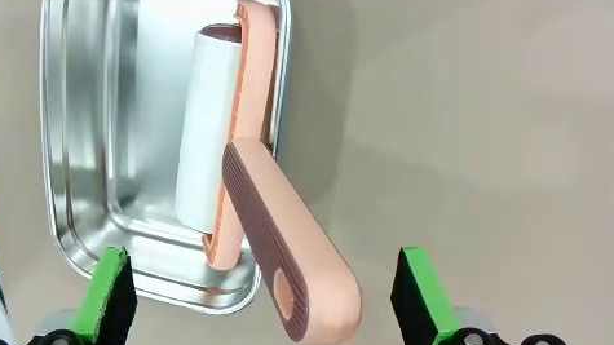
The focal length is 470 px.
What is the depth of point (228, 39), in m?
0.212
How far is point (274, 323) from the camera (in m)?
0.300
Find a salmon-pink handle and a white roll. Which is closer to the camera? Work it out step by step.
Salmon-pink handle: at (286, 235), depth ~ 13.3 cm
White roll: at (206, 125), depth ~ 22.3 cm
Compare the depths: 13.3 < 22.3
Closer: salmon-pink handle
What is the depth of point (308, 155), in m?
0.263
